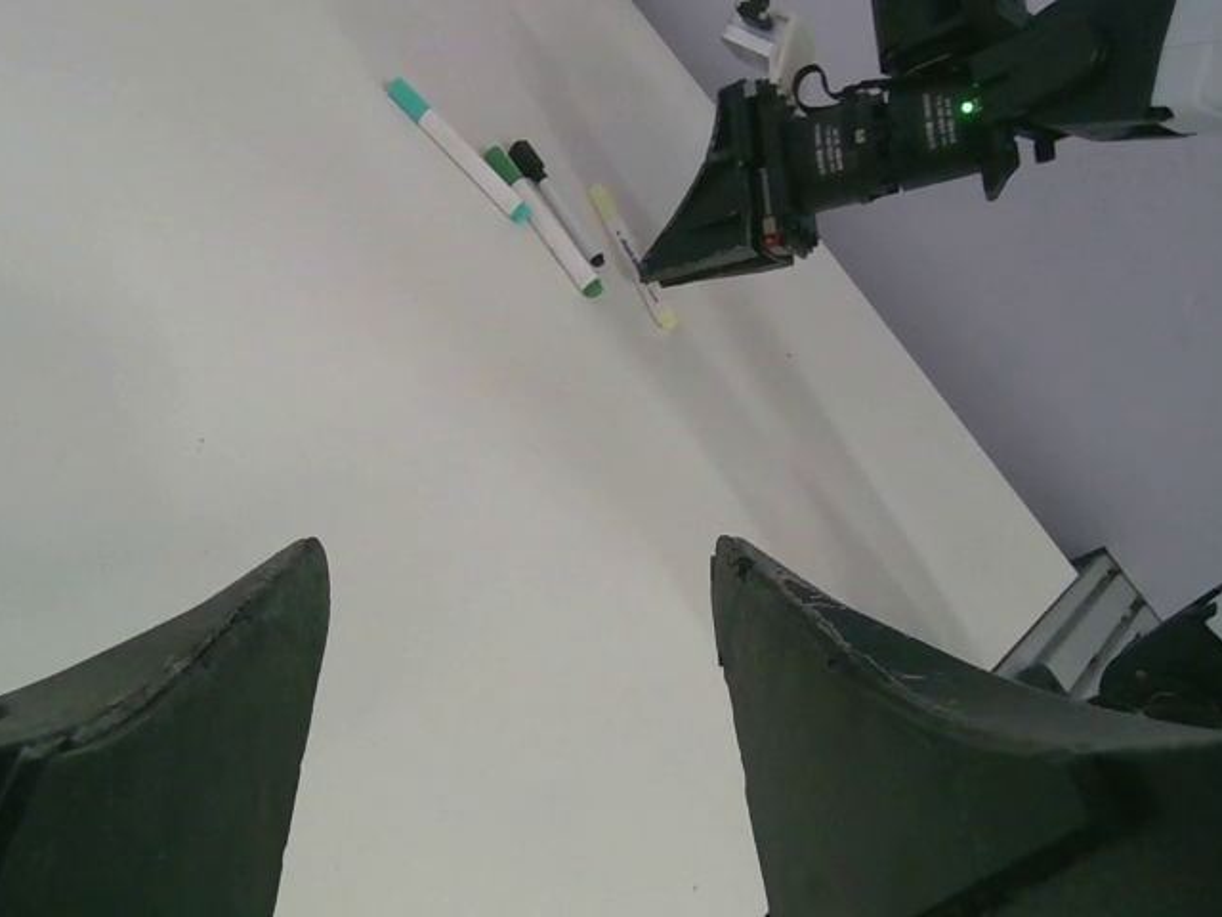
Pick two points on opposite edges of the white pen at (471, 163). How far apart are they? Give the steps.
Physical size ≈ 12.3 cm
Endpoints: (391, 83), (526, 218)
Size in pixels = √((526 - 391)² + (218 - 83)²) = 191 px
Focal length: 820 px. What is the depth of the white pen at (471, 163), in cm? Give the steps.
Distance from the camera = focal length × physical size / size in pixels = 820 × 12.3 / 191 = 52.8 cm
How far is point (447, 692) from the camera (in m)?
0.326
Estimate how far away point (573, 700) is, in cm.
35.3
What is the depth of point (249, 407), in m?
0.350
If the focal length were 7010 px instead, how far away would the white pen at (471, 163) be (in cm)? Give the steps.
Distance from the camera = focal length × physical size / size in pixels = 7010 × 12.3 / 191 = 451.4 cm
